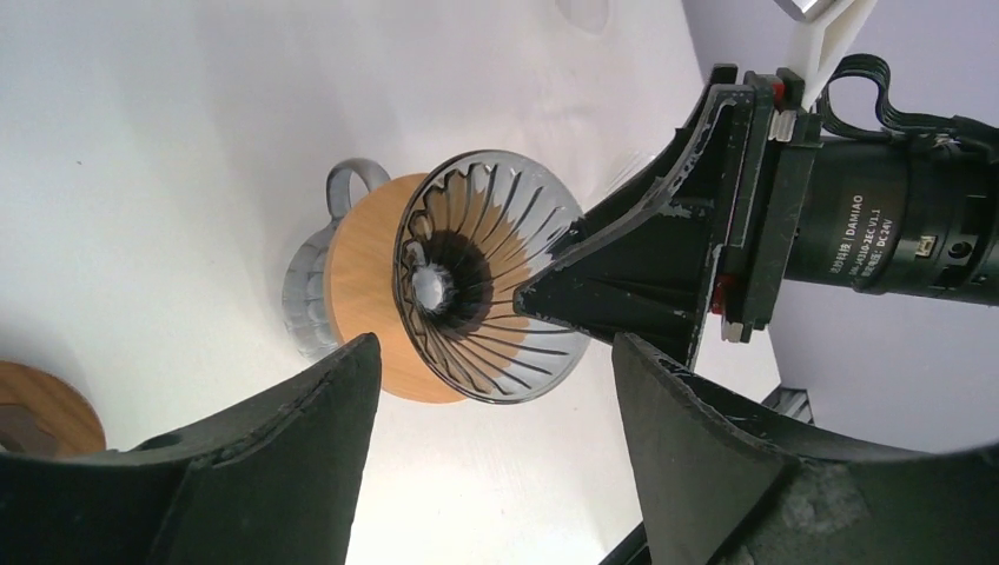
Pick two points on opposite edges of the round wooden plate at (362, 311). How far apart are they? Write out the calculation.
Actual span ≈ 9.9 cm
Opposite edges: (367, 195), (403, 397)
Span in pixels = √((403 - 367)² + (397 - 195)²) = 205 px
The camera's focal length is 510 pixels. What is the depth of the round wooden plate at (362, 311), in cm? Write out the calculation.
Distance = focal length × actual span / span in pixels = 510 × 9.9 / 205 = 24.6 cm
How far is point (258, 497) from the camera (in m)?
0.074
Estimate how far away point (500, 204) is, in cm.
24.6
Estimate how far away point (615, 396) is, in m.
0.488
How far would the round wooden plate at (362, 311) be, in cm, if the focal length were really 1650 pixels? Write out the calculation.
Distance = focal length × actual span / span in pixels = 1650 × 9.9 / 205 = 79.7 cm
